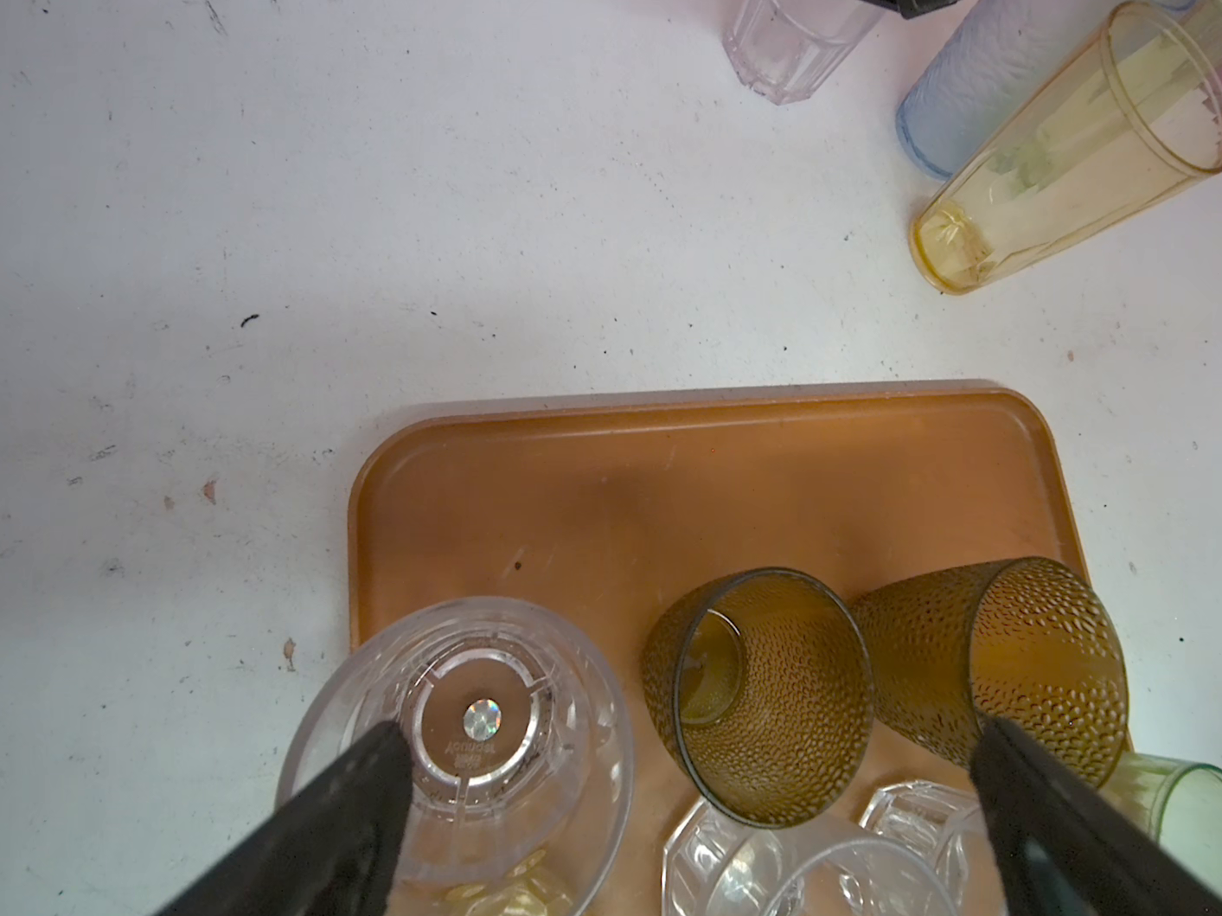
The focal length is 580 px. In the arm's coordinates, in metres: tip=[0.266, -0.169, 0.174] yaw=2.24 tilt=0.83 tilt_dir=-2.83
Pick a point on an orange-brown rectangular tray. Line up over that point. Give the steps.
Orange-brown rectangular tray: at (585, 513)
Spot straight below the gripper: (580, 699)
Gap right in the picture: about 0.014 m
Gap up in the picture: about 0.063 m
Picture right, in the arm's axes = (cos(yaw), sin(yaw)) = (cos(2.24), sin(2.24)) = (-0.620, 0.784)
Picture up, in the arm's axes = (-sin(yaw), cos(yaw)) = (-0.784, -0.620)
Move = gap right * picture right + gap up * picture up = 0.014 * (-0.620, 0.784) + 0.063 * (-0.784, -0.620) = (-0.058, -0.028) m
New position = tip + move = (0.266, -0.169) + (-0.058, -0.028) = (0.208, -0.197) m
Distance to move = sqrt((-0.058)^2 + (-0.028)^2) = 0.064 m
Lined up already (within 0.02 m)? 0.064 >= 0.02, so no
